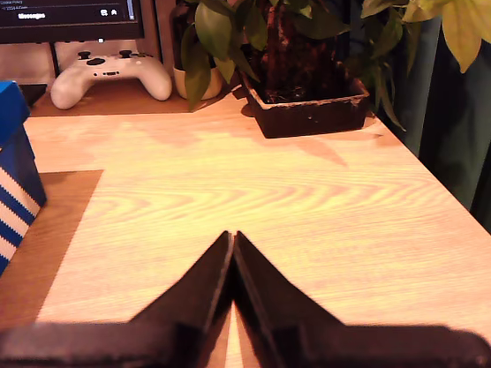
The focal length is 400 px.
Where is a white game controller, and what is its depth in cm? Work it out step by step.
Location: (88, 71)
Edges: (54, 82), (166, 72)
Size in pixels = √((166 − 54)² + (82 − 72)²) = 112 px
Physical size ≈ 14.8 cm
Distance = focal length × physical size ÷ size in pixels = 400 × 14.8 ÷ 112 = 52.9 cm
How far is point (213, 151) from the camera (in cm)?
43.0
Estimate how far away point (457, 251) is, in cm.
29.5
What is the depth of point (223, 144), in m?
0.442
